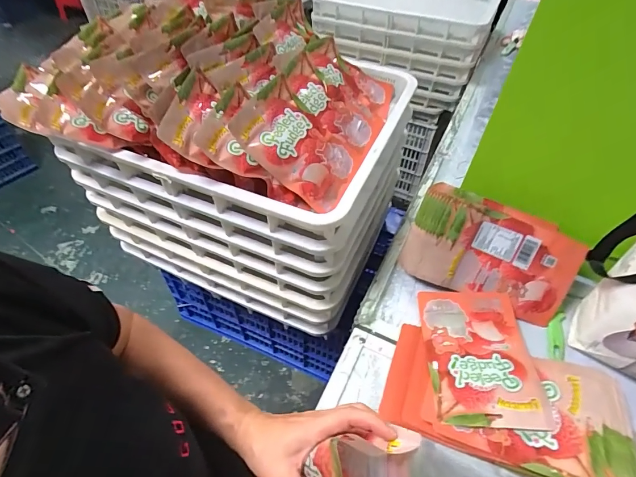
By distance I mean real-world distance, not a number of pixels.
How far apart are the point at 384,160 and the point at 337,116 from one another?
0.392ft

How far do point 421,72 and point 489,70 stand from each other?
250 millimetres

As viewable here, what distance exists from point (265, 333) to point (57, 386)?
0.86m

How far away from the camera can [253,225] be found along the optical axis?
58.9 cm

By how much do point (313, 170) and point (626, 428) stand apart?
1.821 ft

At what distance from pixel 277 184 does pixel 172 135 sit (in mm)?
166

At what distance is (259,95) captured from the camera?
1.845 feet

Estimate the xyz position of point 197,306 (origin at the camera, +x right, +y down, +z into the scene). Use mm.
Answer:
(-405, 230, 1190)

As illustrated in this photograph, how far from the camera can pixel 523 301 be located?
616 mm

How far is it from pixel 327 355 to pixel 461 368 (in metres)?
0.57

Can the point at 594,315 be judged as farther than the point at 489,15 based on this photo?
No

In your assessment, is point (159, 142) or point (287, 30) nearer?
point (159, 142)

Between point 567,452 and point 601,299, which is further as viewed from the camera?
point 601,299

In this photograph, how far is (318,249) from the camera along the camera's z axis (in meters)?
0.57

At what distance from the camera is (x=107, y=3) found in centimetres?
220.8

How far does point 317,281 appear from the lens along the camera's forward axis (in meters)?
0.66

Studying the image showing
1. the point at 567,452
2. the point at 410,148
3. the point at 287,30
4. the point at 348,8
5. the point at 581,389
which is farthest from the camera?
the point at 410,148

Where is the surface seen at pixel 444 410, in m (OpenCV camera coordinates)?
(0.177, 0.240, 0.495)

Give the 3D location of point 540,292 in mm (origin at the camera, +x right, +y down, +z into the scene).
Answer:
(381, 92, 607)

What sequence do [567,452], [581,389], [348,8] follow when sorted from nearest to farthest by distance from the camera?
[567,452], [581,389], [348,8]

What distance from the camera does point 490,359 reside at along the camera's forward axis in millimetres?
549

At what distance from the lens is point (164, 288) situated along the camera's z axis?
1454 millimetres

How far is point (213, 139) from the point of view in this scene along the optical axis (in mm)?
534
